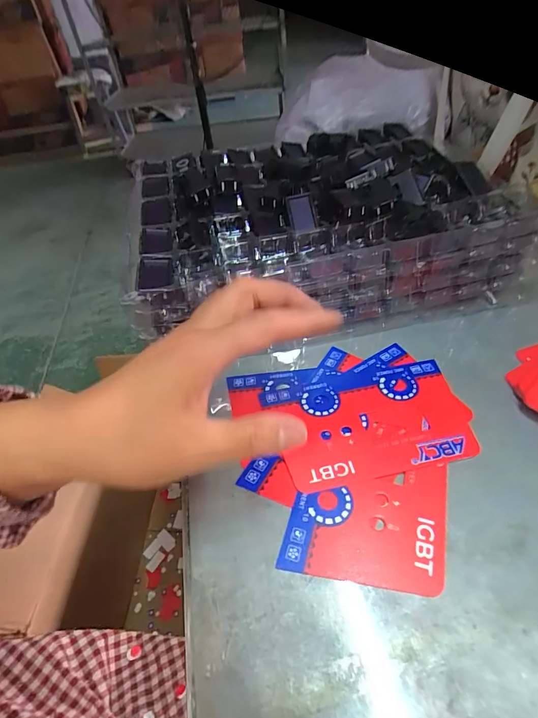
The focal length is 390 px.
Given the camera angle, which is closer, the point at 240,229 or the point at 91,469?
the point at 91,469

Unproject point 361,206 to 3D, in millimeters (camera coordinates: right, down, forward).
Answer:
(80, -132, 334)

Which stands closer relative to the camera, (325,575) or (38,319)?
(325,575)

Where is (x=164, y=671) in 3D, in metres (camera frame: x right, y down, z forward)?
(-0.081, 0.242, 0.299)

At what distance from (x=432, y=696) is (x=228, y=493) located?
0.459ft

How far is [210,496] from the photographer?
246mm

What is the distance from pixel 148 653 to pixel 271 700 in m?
0.188

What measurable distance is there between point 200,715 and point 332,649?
6.6cm

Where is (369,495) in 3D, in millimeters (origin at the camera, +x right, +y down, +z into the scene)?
(62, 84, 238)

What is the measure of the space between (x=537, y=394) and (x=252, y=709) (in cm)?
25.4

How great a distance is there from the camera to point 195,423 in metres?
0.186

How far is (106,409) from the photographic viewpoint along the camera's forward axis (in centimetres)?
18.8

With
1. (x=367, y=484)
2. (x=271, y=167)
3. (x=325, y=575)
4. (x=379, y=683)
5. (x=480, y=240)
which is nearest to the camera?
(x=379, y=683)

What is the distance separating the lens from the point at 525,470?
244 millimetres

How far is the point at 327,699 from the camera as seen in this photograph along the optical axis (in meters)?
0.176

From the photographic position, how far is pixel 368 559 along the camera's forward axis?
0.703 feet

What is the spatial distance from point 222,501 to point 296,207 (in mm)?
263

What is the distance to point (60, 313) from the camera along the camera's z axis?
1906 mm

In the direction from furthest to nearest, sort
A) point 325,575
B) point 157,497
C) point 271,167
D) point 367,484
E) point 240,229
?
point 157,497, point 271,167, point 240,229, point 367,484, point 325,575

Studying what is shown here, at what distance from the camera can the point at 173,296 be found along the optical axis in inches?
11.55

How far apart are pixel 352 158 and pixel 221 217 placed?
7.30 inches

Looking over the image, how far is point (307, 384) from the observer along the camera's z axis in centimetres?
30.4

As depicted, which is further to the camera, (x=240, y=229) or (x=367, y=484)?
(x=240, y=229)
